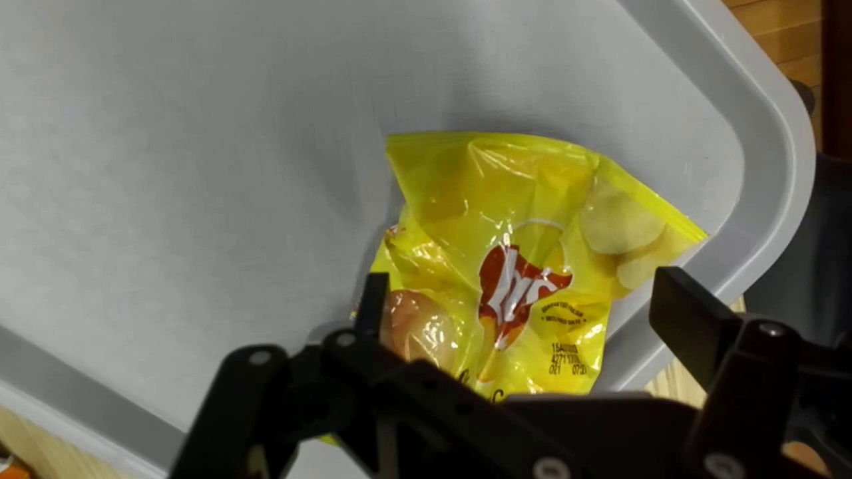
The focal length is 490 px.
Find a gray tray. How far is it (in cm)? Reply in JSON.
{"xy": [202, 112], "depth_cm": 18.9}
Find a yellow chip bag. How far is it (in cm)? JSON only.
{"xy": [534, 233], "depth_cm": 17.7}
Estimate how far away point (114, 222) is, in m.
0.199
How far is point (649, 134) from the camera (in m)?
0.204
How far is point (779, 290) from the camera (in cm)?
51.4
